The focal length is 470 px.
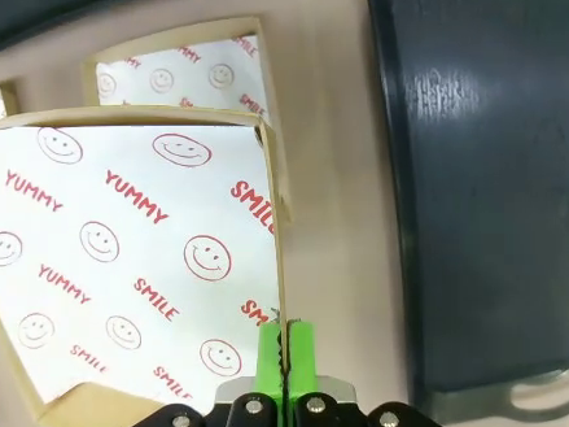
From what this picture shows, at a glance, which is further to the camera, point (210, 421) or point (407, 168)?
point (407, 168)

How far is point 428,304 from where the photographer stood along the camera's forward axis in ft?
1.21

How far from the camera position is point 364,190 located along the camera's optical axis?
344mm

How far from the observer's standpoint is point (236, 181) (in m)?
0.14

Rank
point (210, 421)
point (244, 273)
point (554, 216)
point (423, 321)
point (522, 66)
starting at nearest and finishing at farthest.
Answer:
point (210, 421)
point (244, 273)
point (522, 66)
point (554, 216)
point (423, 321)

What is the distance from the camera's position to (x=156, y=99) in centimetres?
32.2

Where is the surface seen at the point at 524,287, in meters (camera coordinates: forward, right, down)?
(0.357, 0.201, 0.061)

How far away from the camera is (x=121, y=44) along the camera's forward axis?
30.2 cm

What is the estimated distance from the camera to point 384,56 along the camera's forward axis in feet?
0.97

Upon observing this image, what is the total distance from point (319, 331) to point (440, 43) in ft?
0.80

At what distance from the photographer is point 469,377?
0.39m

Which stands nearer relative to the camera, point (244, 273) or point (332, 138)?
point (244, 273)

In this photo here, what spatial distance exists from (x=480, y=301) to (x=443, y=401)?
0.340 ft

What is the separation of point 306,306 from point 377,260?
0.229 feet

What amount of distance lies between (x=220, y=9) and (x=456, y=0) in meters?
0.17

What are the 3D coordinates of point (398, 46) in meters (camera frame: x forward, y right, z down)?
(0.307, 0.079, -0.116)

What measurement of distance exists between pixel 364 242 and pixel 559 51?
0.21 m

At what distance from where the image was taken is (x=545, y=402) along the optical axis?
375 mm

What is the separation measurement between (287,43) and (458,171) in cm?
15.4

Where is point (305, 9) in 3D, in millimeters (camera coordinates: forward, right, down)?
(301, 14, -139)

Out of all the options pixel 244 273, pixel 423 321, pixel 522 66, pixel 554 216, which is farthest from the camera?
pixel 423 321

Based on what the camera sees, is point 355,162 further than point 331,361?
No

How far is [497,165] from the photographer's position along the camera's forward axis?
0.33 meters
